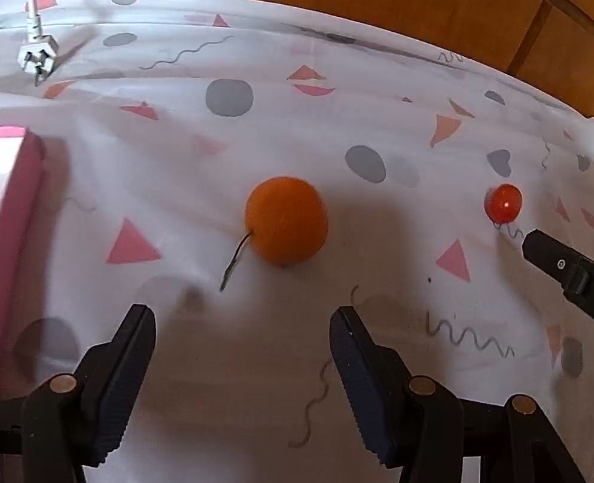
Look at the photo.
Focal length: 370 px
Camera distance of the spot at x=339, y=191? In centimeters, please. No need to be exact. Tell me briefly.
22 cm from the camera.
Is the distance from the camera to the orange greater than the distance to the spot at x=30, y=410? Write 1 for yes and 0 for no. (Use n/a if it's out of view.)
1
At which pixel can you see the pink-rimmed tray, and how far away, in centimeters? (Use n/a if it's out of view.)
x=5, y=252, 12 cm
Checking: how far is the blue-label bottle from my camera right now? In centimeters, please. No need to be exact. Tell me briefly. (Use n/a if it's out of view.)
n/a
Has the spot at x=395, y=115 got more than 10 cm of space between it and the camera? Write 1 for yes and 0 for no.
1
